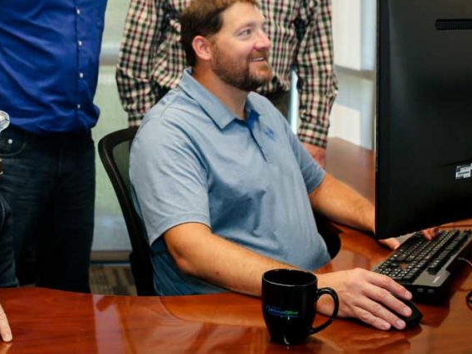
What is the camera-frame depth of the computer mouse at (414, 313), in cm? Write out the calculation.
Opposite edges: (397, 297), (414, 328)
Physical span across the line of sight: about 5.8 cm
Span in the image = sqrt((414 - 397)^2 + (328 - 297)^2) = 35 px
Focal length: about 850 px
Depth = focal length * physical span / span in the image = 850 * 5.8 / 35 = 140.9 cm
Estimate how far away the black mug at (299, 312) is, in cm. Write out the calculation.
Opposite edges: (261, 307), (338, 307)
Physical span across the line of sight: about 11.7 cm
Span in the image = 338 - 261 = 77 px
Depth = focal length * physical span / span in the image = 850 * 11.7 / 77 = 129.2 cm
